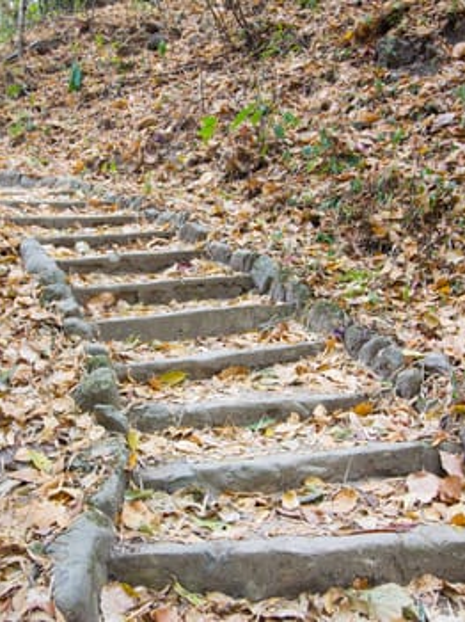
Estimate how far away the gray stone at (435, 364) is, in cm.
319.6
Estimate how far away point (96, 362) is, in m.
3.20
